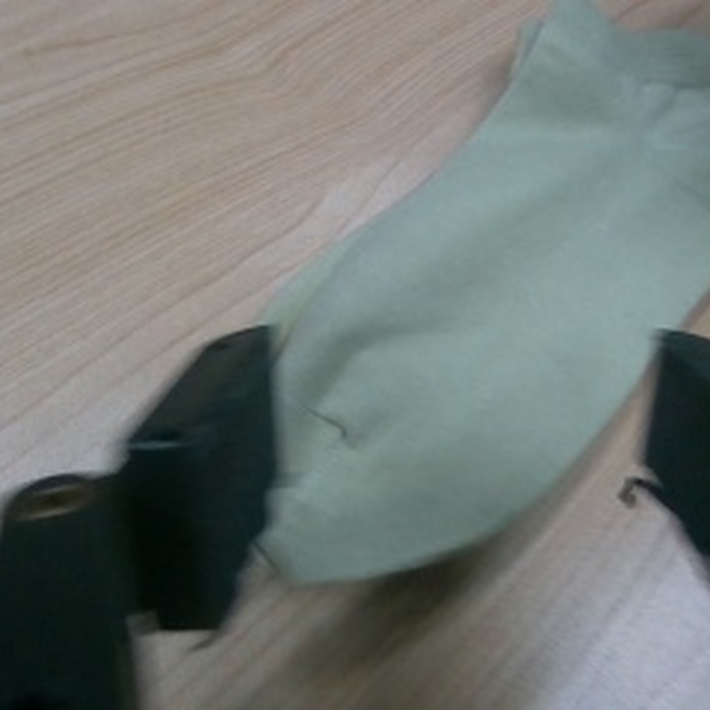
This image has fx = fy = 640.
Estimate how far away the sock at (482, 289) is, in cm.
15.4
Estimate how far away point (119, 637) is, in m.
0.052
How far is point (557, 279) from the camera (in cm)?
15.7
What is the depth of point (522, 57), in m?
0.182
